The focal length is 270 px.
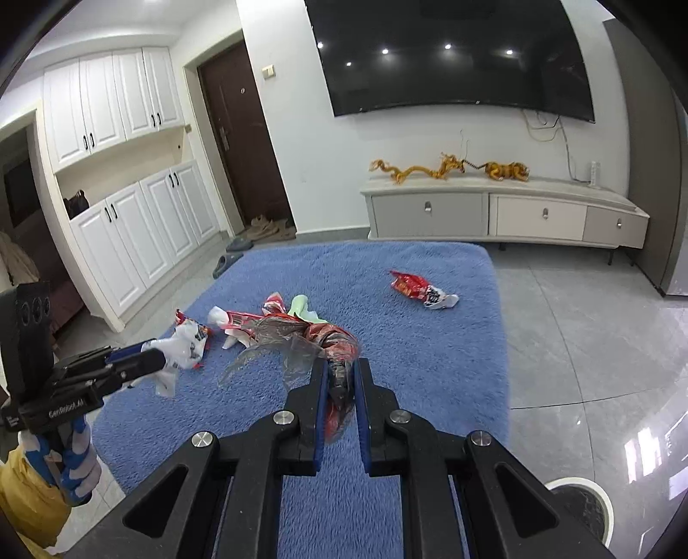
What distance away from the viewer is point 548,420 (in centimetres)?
53.6

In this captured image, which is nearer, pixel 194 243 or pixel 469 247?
pixel 469 247

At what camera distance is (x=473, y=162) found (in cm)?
119.9

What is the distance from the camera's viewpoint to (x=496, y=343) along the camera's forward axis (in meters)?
0.276

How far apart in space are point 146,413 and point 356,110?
5.001 ft

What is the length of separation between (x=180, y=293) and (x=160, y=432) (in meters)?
1.824

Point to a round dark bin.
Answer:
[588, 512]

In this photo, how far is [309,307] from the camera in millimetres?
424

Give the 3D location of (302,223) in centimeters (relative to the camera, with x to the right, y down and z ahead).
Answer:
(-26.5, -53.7, 180.7)

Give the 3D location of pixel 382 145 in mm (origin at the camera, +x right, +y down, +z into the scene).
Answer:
(243, -873, 1306)

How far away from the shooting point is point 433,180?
1197 mm

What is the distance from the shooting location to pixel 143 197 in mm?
1616

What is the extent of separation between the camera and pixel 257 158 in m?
2.163

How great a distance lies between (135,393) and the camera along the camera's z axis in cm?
33.5

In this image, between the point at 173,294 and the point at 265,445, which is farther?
the point at 173,294

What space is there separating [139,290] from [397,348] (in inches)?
85.54

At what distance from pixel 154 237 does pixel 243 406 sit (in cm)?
218.5

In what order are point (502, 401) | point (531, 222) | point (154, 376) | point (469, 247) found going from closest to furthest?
point (154, 376) → point (502, 401) → point (469, 247) → point (531, 222)
